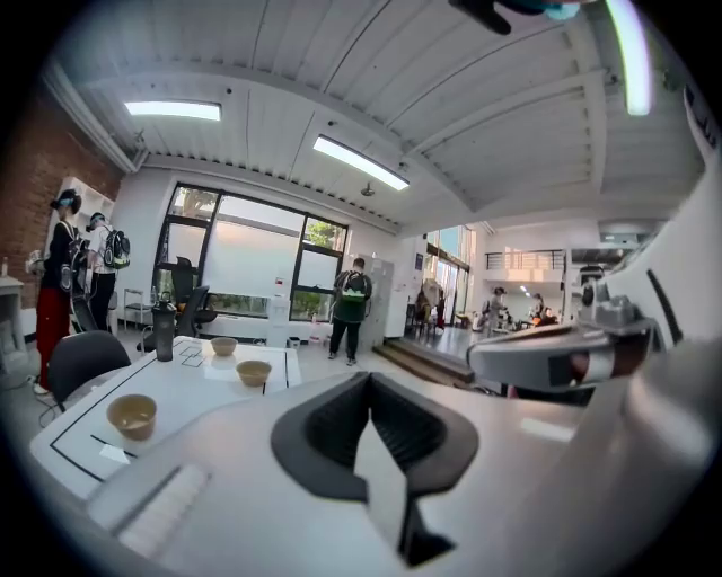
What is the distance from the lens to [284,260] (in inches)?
119.62

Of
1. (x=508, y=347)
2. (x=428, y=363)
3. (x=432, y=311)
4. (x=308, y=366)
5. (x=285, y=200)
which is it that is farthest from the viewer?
(x=432, y=311)

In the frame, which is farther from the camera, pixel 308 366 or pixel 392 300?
pixel 392 300

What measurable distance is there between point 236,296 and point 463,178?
411.1 cm

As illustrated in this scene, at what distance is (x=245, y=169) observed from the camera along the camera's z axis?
87.63 inches

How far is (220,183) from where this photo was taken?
7.082ft

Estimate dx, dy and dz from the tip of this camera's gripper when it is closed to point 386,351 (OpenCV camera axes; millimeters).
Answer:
(356, 1137, 2878)

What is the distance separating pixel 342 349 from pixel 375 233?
2552 mm

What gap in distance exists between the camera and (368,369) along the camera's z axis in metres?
2.404

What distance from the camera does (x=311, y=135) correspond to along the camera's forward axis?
5.311 ft

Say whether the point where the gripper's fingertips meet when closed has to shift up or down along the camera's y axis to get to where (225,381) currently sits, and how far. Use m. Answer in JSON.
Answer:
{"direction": "down", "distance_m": 0.256}

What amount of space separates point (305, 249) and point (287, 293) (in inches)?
41.66

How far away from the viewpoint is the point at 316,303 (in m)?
3.405

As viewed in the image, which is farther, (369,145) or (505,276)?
(505,276)

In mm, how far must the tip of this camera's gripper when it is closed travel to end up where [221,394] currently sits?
554

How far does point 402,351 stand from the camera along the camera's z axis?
2.898 metres

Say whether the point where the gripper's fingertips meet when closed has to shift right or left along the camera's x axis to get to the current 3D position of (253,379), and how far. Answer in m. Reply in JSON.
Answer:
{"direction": "left", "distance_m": 0.358}

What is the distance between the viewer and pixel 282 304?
247.9 cm

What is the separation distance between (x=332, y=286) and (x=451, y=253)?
3.696 metres

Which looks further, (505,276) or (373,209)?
(505,276)

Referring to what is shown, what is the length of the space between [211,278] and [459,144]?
412.7cm

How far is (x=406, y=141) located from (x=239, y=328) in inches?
140.71

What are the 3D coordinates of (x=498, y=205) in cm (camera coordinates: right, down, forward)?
(206.5, -126.8, 213.7)

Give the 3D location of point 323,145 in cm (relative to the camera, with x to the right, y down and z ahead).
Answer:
(-43.3, -140.7, 139.4)

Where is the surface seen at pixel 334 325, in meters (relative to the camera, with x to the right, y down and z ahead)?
(-0.491, 0.601, 2.554)

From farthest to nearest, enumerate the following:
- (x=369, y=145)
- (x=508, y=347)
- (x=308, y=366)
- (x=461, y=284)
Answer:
1. (x=461, y=284)
2. (x=308, y=366)
3. (x=369, y=145)
4. (x=508, y=347)

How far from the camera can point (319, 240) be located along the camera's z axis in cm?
338.4
